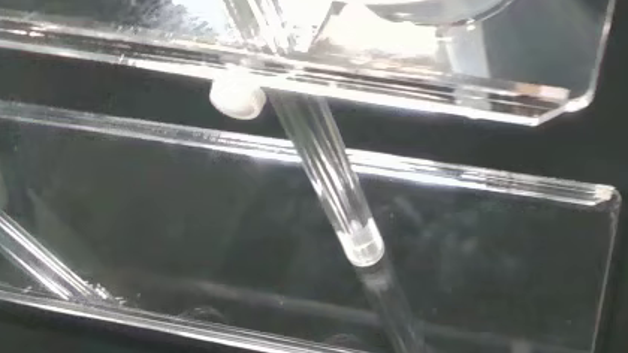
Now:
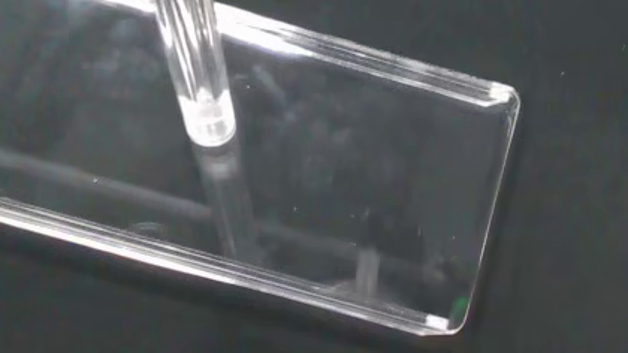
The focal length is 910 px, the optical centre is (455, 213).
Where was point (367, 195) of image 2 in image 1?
[495, 292]
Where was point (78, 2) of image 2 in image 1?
[263, 165]
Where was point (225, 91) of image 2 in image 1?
[370, 221]
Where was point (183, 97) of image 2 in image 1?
[338, 231]
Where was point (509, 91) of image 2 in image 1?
[611, 190]
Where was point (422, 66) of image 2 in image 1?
[534, 178]
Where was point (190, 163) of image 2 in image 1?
[355, 281]
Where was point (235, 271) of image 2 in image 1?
out of view
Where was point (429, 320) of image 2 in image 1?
out of view
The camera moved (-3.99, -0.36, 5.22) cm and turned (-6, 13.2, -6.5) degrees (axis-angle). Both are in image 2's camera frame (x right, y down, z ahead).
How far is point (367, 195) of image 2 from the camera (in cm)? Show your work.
Same point in image 1: (495, 292)
Lens distortion: small
Without the rotation = (495, 292) rotated by (6, -13.2, 6.5) degrees = (280, 189)
Shift in x = 280 - 367 = -87 px
Pixels from centre = 280 - 455 = -175 px
Depth = (focal length · move right - pixels from centre · move ahead) / shift = (910 · (-3.99) - (-175) · 5.22) / (-87) = (-3630.9 - (-913.5)) / (-87) = -2717.4 / (-87) = 31.2 cm
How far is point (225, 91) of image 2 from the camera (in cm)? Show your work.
Same point in image 1: (370, 221)
Lens distortion: small
Without the rotation = (370, 221) rotated by (6, -13.2, 6.5) degrees = (154, 101)
Shift in x = 154 - 225 = -71 px
Pixels from centre = 154 - 455 = -301 px
Depth = (focal length · move right - pixels from centre · move ahead) / shift = (910 · (-3.99) - (-301) · 5.22) / (-71) = (-3630.9 - (-1571.22)) / (-71) = -2059.68 / (-71) = 29.0 cm
